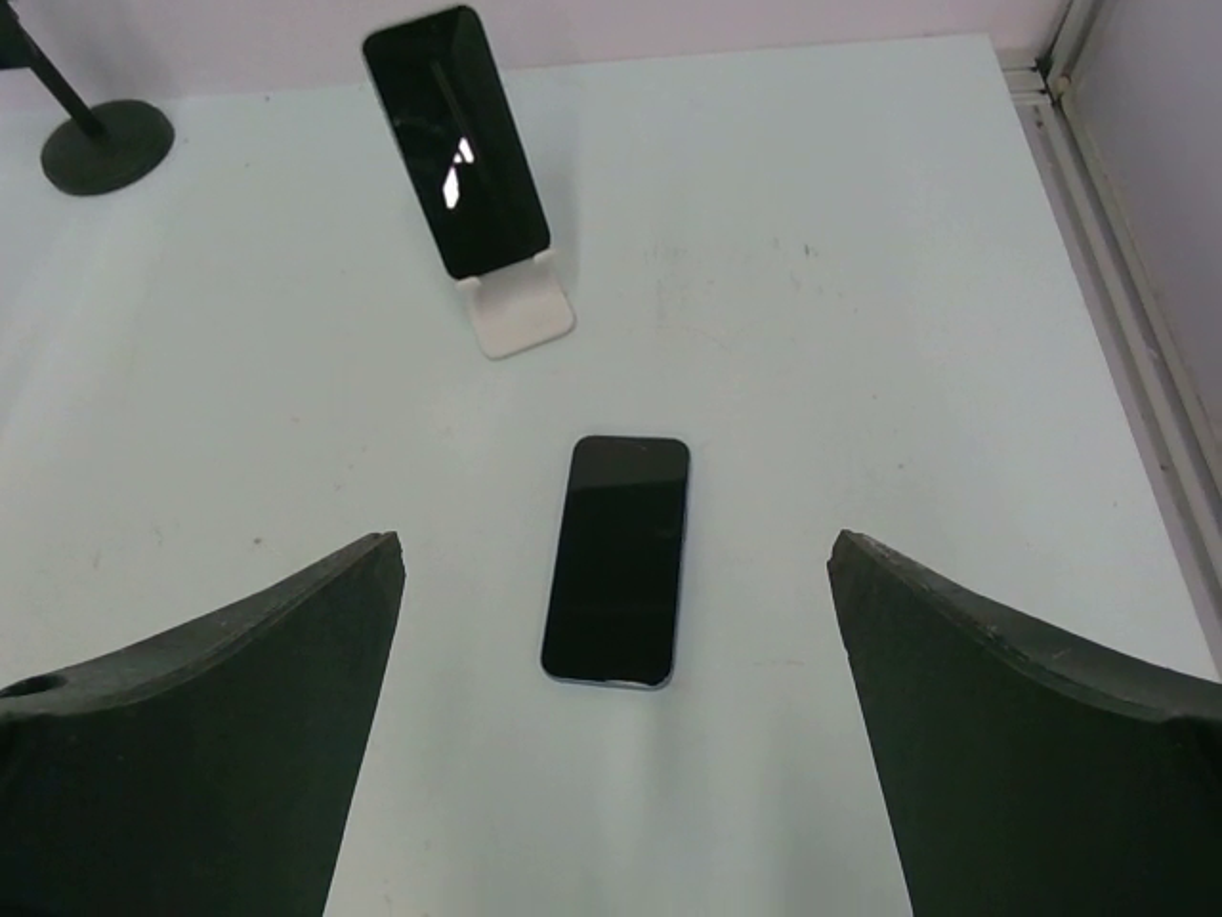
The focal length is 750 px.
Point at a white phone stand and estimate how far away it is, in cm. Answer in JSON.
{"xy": [520, 306], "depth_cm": 51.0}
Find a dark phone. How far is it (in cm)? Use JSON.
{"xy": [430, 65], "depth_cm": 41.6}
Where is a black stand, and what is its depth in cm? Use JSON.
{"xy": [117, 142], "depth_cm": 64.1}
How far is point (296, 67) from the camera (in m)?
0.66
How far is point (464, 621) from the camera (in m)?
0.41
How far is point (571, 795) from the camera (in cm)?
36.6
